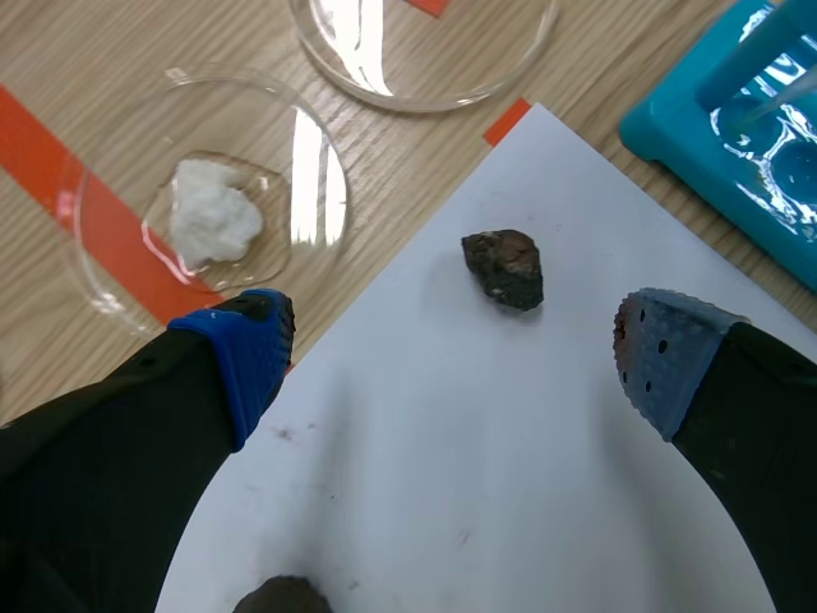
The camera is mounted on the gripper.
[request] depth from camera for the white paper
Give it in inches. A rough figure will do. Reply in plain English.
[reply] It's roughly 6in from the lens.
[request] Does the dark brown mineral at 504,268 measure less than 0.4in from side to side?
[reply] nope
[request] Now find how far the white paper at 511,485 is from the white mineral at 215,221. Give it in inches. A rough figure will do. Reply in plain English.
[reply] Just about 5in.
